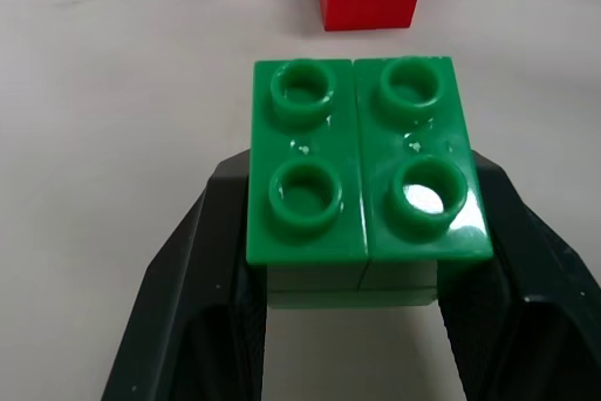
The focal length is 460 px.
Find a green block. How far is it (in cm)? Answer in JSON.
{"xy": [307, 232], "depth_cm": 6.3}
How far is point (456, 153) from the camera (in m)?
0.07
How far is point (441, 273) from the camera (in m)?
0.07
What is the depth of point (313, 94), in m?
0.08
